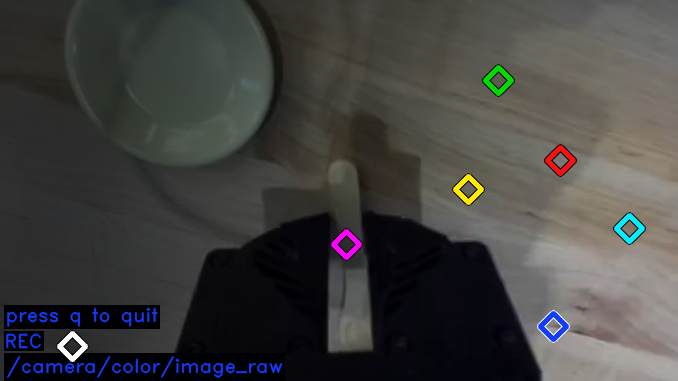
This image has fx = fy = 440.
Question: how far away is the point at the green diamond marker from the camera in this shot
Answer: about 18.0 cm

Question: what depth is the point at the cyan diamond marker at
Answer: about 20.8 cm

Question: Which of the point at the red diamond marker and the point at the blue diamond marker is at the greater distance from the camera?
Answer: the point at the blue diamond marker

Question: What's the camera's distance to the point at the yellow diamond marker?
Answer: about 20.0 cm

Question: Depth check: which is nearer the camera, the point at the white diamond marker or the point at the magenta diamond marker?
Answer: the point at the magenta diamond marker

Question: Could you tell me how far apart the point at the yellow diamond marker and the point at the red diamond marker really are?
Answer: about 4.2 cm

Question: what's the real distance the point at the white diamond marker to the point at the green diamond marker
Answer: about 25.2 cm

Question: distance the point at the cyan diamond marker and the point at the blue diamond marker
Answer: about 6.4 cm

